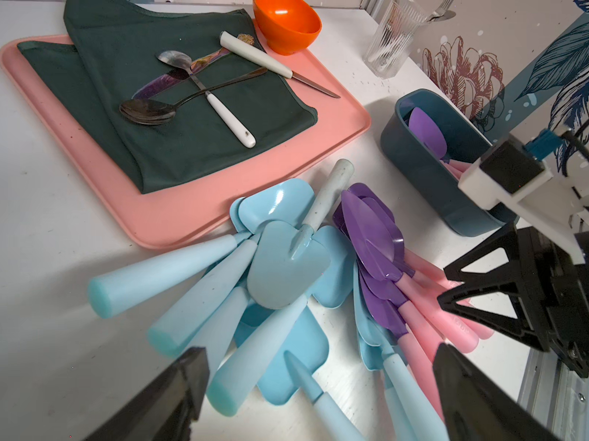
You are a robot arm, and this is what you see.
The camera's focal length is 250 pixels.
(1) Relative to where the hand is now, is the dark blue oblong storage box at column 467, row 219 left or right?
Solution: right
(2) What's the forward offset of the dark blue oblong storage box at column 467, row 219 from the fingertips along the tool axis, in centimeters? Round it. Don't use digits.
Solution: twenty-six centimetres
